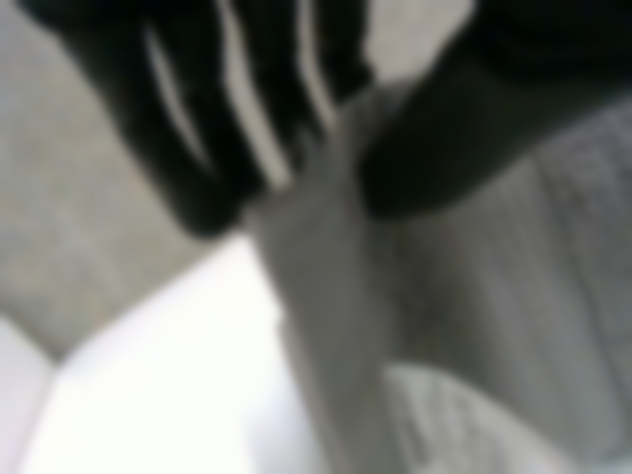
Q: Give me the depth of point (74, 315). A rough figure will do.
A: 62cm, roughly.
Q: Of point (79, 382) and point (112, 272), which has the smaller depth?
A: Point (79, 382) is closest.
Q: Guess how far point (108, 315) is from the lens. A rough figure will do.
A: 64cm.
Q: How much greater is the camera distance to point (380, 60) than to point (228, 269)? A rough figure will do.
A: About 13cm further away.
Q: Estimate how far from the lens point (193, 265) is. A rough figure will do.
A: Maybe 67cm.
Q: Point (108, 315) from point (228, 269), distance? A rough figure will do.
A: Approximately 22cm.
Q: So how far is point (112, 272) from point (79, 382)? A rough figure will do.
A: Roughly 17cm in a straight line.
